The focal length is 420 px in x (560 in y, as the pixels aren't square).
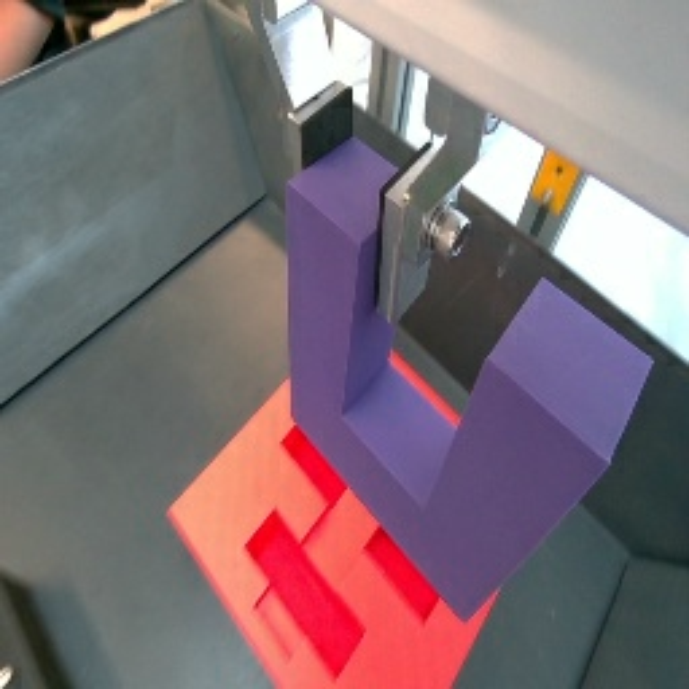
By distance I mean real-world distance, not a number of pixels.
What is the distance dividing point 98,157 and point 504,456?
52.6 cm

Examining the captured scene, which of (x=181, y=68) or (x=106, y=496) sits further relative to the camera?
(x=181, y=68)

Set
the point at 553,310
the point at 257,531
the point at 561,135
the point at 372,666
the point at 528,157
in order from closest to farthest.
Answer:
the point at 561,135 → the point at 553,310 → the point at 372,666 → the point at 257,531 → the point at 528,157

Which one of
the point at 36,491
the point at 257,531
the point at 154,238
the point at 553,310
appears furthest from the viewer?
the point at 154,238

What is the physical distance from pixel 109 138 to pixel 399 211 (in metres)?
0.498

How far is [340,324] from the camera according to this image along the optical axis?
0.141m

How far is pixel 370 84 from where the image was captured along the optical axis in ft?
1.661

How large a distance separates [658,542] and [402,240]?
414mm

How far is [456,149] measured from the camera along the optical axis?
10.8cm

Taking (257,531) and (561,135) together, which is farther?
(257,531)

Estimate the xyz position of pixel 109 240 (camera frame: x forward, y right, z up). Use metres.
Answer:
(0.489, -0.268, 0.091)

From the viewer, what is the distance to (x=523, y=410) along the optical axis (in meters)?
0.101

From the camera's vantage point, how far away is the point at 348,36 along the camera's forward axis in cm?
58.4

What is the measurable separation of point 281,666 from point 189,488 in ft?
0.431

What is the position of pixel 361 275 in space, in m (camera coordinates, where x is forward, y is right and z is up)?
(0.127, 0.008, 0.015)

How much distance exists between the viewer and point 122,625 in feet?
1.178

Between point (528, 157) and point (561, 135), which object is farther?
point (528, 157)

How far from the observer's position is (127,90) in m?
0.501

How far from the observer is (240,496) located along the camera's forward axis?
1.176ft

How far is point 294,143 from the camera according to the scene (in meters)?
0.131

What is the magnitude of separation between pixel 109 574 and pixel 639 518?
1.603ft

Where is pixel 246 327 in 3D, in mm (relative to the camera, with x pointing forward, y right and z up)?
(500, -108, 15)

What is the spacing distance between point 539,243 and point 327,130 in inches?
11.97
